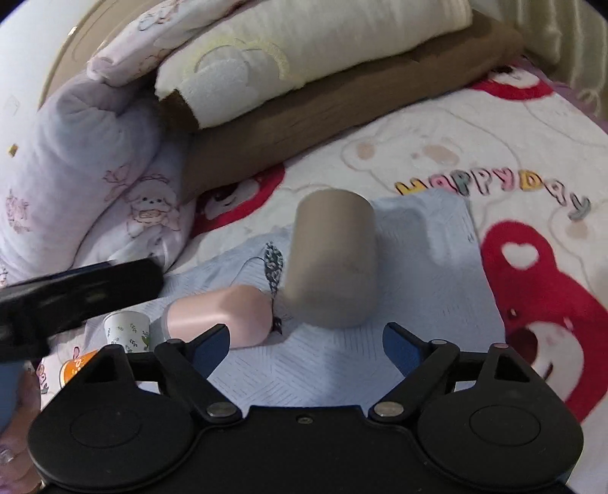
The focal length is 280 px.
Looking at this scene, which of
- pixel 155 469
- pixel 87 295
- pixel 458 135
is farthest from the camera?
pixel 458 135

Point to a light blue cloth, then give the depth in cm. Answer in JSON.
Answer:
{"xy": [429, 274], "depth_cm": 24.7}

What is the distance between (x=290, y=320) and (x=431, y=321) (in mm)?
134

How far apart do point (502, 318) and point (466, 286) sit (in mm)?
47

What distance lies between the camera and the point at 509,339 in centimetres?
19.7

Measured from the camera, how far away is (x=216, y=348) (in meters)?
0.117

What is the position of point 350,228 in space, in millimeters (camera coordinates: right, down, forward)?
(36, -28, 221)

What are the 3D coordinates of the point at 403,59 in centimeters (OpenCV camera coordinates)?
(14.8, -30.6, 32.3)

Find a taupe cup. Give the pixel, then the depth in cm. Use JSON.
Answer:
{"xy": [333, 262], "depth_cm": 21.0}

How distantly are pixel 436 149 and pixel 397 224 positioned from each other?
0.140 metres

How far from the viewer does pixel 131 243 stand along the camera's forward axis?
0.365 meters

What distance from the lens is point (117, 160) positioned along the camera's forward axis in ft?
1.039

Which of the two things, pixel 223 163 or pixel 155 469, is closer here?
pixel 155 469

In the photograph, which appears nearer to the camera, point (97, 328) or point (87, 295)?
point (87, 295)

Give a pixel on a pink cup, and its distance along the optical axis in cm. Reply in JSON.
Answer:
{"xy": [224, 315], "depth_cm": 24.6}

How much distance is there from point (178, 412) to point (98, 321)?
544mm

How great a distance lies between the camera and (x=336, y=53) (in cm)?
30.0

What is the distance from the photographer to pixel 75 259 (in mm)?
394

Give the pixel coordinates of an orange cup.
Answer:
(77, 367)

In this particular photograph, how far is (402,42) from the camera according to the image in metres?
0.292

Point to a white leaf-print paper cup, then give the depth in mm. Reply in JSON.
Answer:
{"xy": [127, 329], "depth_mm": 318}

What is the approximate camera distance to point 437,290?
0.235 meters
